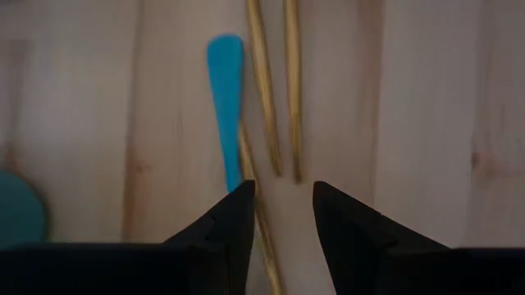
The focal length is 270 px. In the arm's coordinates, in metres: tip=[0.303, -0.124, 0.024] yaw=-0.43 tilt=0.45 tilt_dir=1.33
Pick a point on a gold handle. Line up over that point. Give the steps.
Gold handle: pixel (266, 241)
Where the gripper would land: (289, 191)
Offset right in the image ≈ -0.013 m
Offset up in the image ≈ -0.026 m
Image right, in the arm's axes = (cos(yaw), sin(yaw)) = (cos(-0.43), sin(-0.43)) = (0.909, -0.417)
Image up, in the arm's axes = (-sin(yaw), cos(yaw)) = (0.417, 0.909)
Move = offset right × image right + offset up × image up = -0.013 × (0.909, -0.417) + (-0.026) × (0.417, 0.909) = (-0.023, -0.018) m
Target = tip + move = (0.303, -0.124) + (-0.023, -0.018) = (0.280, -0.142) m
Distance to move = √((-0.023)² + (-0.018)²) = 0.029 m
Lined up to begin with (within 0.02 m)? 0.029 ≥ 0.02, so no
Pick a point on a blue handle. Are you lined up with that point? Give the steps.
Blue handle: pixel (225, 107)
Where the gripper would land: (289, 191)
Offset right in the image ≈ -0.033 m
Offset up in the image ≈ 0.044 m
Image right, in the arm's axes = (cos(yaw), sin(yaw)) = (cos(-0.43), sin(-0.43)) = (0.909, -0.417)
Image up, in the arm's axes = (-sin(yaw), cos(yaw)) = (0.417, 0.909)
Move = offset right × image right + offset up × image up = -0.033 × (0.909, -0.417) + 0.044 × (0.417, 0.909) = (-0.012, 0.054) m
Target = tip + move = (0.303, -0.124) + (-0.012, 0.054) = (0.291, -0.070) m
Distance to move = √((-0.012)² + 0.054²) = 0.055 m
Lined up (within 0.02 m)? 0.055 ≥ 0.02, so no
